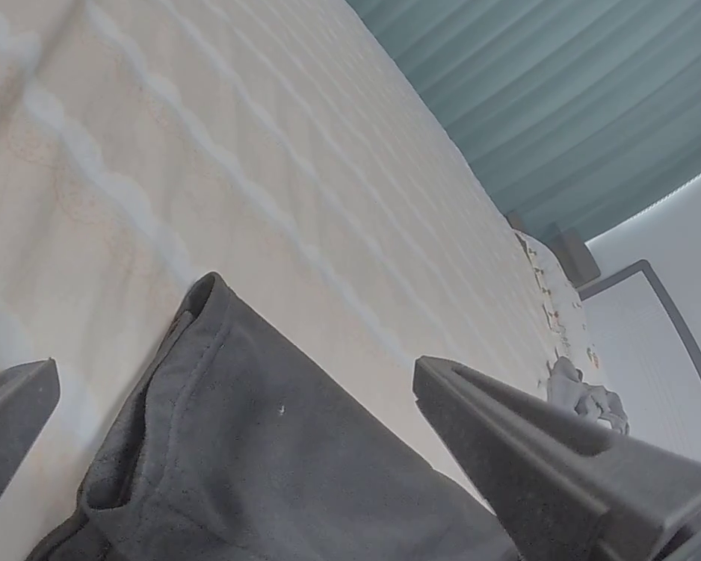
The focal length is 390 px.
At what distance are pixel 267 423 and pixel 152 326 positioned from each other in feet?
0.19

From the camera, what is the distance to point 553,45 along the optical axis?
1.35 meters

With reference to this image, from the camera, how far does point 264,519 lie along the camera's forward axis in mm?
133

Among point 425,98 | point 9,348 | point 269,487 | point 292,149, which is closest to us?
point 9,348

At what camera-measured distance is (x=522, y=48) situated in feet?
4.50

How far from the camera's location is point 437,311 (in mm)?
405

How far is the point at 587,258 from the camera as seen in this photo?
5.884ft

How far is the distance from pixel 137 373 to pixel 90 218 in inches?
2.38

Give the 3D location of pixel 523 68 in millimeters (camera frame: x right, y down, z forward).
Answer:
(754, -800, 1428)

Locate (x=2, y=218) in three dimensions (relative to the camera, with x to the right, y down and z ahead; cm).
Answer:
(-11.0, -1.4, 9.1)

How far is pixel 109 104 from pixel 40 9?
6.1 centimetres

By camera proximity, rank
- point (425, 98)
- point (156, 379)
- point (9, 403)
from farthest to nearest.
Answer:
point (425, 98)
point (156, 379)
point (9, 403)

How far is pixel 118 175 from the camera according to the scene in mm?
138

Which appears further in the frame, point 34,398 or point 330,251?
point 330,251

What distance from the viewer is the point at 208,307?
0.14m

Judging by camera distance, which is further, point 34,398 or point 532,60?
point 532,60

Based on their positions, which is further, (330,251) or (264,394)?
(330,251)

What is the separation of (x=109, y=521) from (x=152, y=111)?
0.18m

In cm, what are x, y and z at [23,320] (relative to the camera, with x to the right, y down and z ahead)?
(-9.6, 1.8, 9.2)

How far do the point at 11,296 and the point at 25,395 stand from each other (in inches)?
1.70

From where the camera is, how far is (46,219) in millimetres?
106

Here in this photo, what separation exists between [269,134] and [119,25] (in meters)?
0.13

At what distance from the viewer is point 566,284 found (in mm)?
1410
